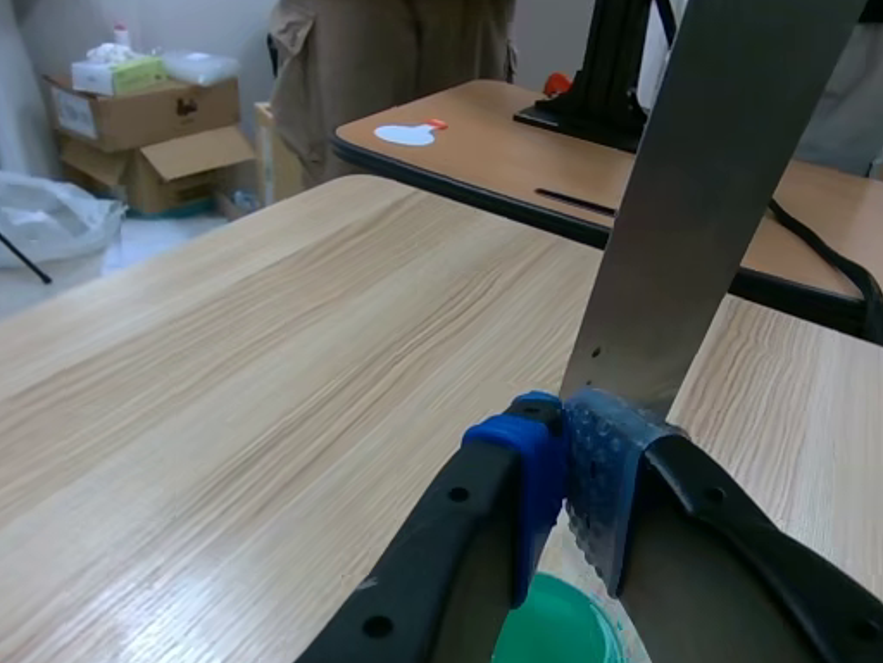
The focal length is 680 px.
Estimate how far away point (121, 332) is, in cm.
42.8
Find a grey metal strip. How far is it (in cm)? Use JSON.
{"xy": [766, 31], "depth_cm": 14.9}
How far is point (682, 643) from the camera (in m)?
0.10
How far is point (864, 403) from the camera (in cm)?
49.0
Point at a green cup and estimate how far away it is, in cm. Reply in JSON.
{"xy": [563, 658], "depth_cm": 26.6}
